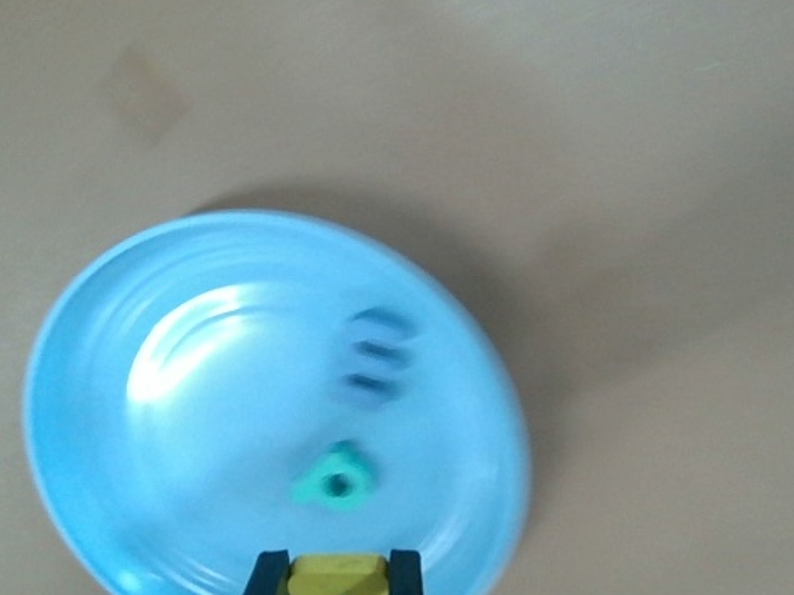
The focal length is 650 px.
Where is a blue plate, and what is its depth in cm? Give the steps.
Position in the image: (253, 381)
Endpoints: (25, 432), (516, 401)
Apparent size = √((516 - 25)² + (432 - 401)²) = 492 px
Real size ≈ 19.3 cm
Distance from the camera = focal length · real size / apparent size = 650 · 19.3 / 492 = 25.5 cm
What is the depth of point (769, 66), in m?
0.202
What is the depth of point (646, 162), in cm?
21.7
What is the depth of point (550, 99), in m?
0.215
